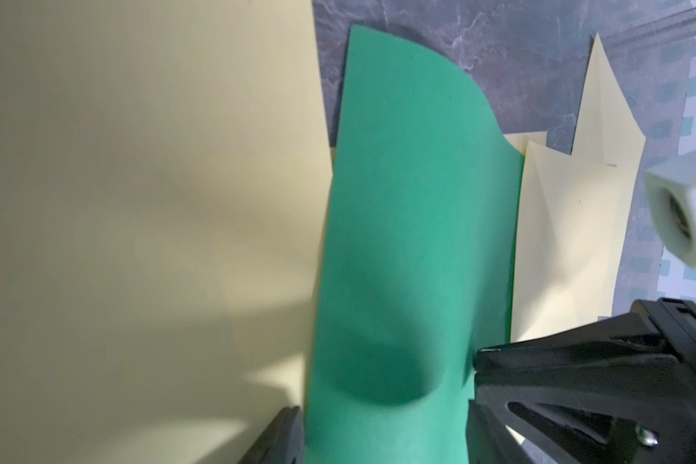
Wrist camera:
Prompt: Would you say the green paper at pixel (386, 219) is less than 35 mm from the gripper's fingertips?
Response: no

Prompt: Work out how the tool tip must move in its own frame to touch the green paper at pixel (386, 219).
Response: right by 2 mm, up by 53 mm and forward by 37 mm

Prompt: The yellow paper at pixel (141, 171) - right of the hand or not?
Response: no

